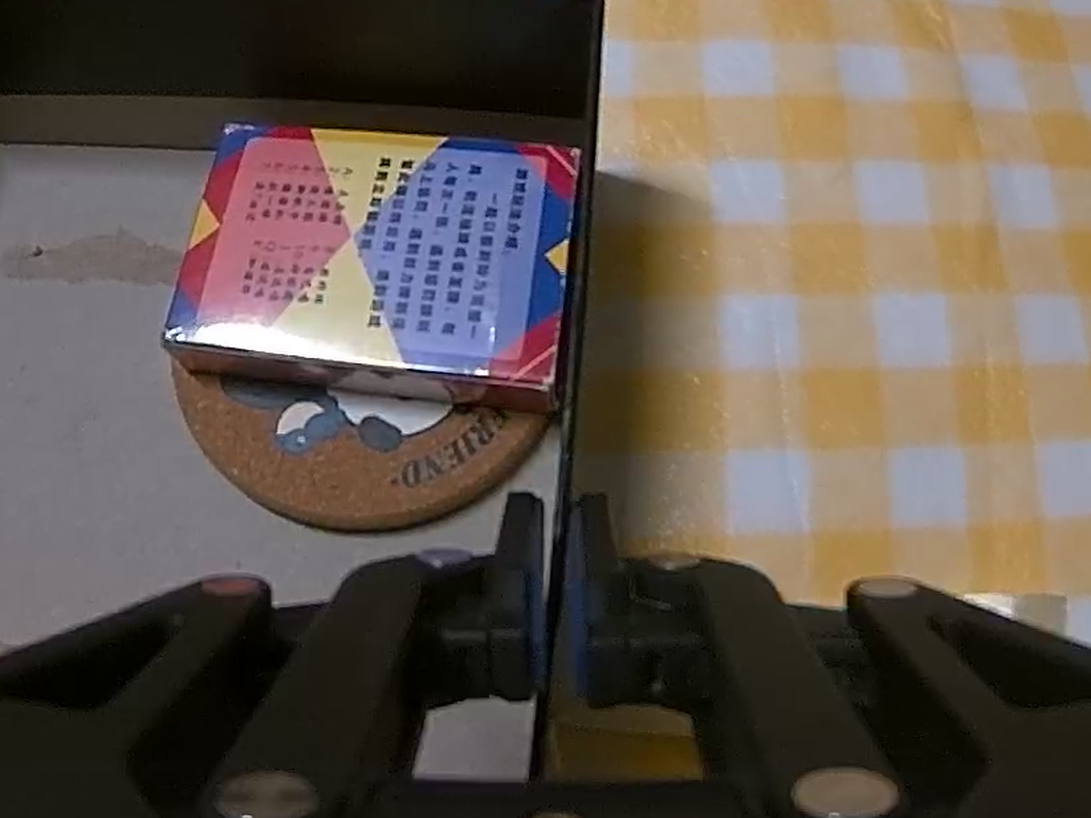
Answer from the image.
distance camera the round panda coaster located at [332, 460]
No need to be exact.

22 centimeters

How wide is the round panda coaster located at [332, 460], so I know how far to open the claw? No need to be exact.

3 centimeters

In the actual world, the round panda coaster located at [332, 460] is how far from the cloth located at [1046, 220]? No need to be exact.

20 centimeters

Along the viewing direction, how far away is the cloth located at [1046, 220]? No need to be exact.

25 centimeters

